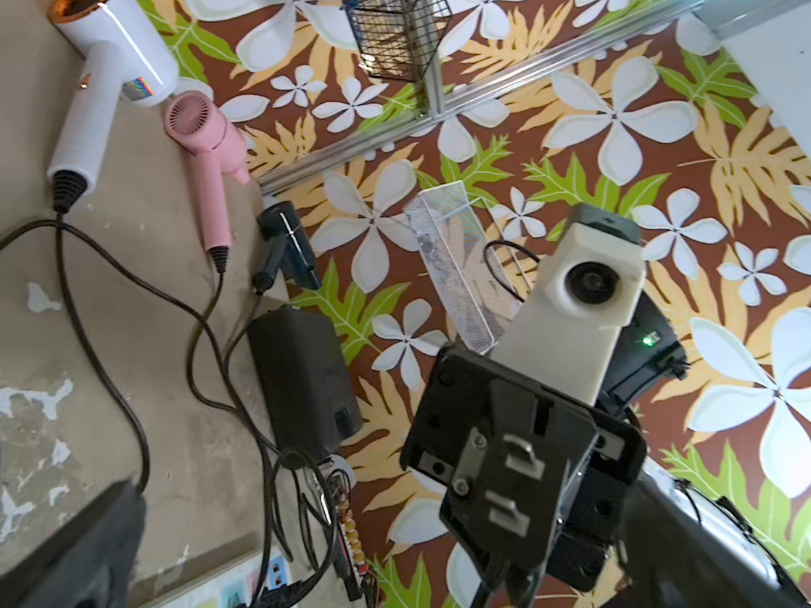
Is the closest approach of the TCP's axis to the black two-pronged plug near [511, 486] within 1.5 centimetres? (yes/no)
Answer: no
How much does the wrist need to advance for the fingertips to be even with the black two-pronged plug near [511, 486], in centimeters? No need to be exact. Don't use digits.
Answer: two centimetres
